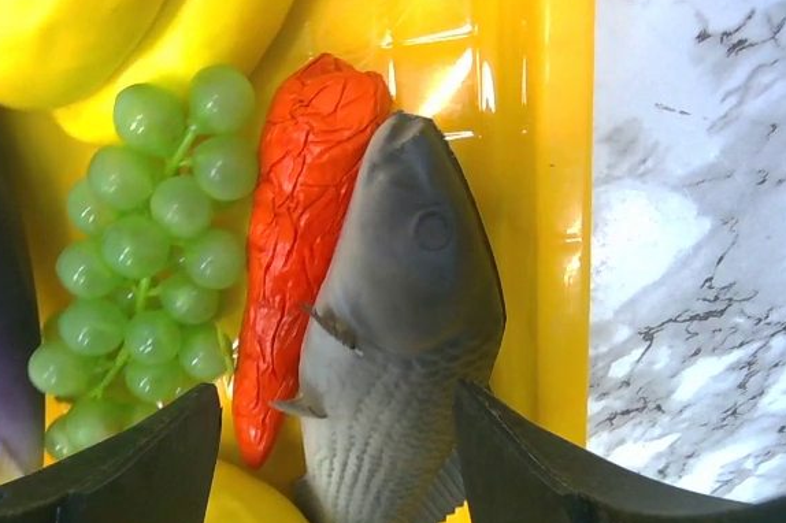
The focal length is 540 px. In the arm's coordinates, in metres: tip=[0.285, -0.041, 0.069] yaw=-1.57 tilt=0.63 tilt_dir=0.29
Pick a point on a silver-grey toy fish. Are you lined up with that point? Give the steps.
Silver-grey toy fish: pixel (406, 321)
Where the gripper would land if it went straight down: (345, 377)
Offset right in the picture ≈ 0.019 m
Offset up in the picture ≈ 0.021 m
Picture right, in the arm's axes = (cos(yaw), sin(yaw)) = (cos(-1.57), sin(-1.57)) = (0.001, -1.000)
Picture up, in the arm's axes = (-sin(yaw), cos(yaw)) = (1.000, 0.001)
Move = offset right × picture right + offset up × picture up = 0.019 × (0.001, -1.000) + 0.021 × (1.000, 0.001) = (0.021, -0.019) m
Goal = tip + move = (0.285, -0.041) + (0.021, -0.019) = (0.306, -0.060) m
Length of the move = √(0.021² + (-0.019)²) = 0.028 m
Lined up (within 0.02 m)? 0.028 ≥ 0.02, so no
